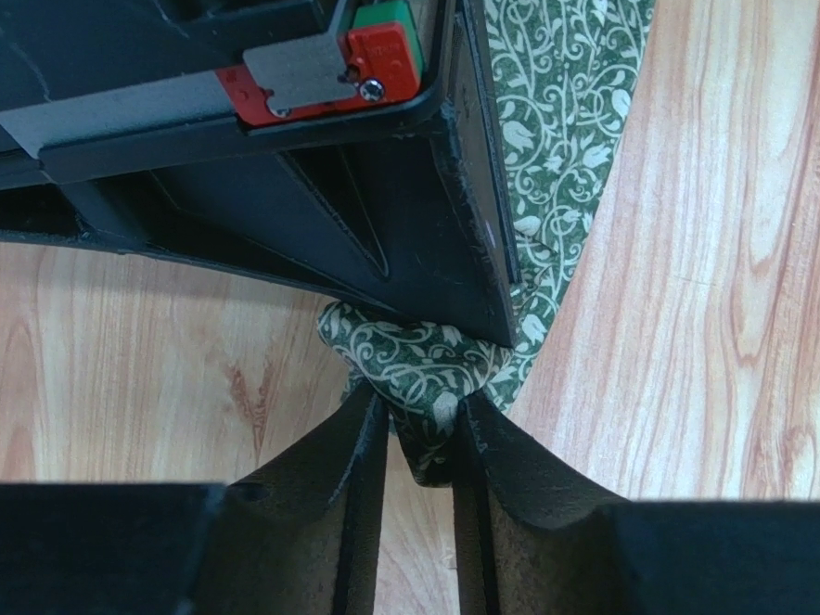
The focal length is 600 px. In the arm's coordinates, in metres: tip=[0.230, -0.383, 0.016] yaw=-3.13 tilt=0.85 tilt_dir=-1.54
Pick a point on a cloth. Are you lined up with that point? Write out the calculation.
Cloth: at (569, 13)
Spot straight below the gripper: (419, 382)
Offset right in the image: about 0.034 m
Offset up in the image: about 0.090 m
Image right, in the arm's axes = (cos(yaw), sin(yaw)) = (cos(-3.13), sin(-3.13)) = (-1.000, -0.012)
Image up, in the arm's axes = (-sin(yaw), cos(yaw)) = (0.012, -1.000)
Move = offset right * image right + offset up * image up = 0.034 * (-1.000, -0.012) + 0.090 * (0.012, -1.000) = (-0.033, -0.090) m
Target = tip + move = (0.230, -0.383) + (-0.033, -0.090) = (0.197, -0.473) m
Distance to move = sqrt((-0.033)^2 + (-0.090)^2) = 0.096 m
Lined up (within 0.02 m)? 0.096 >= 0.02, so no
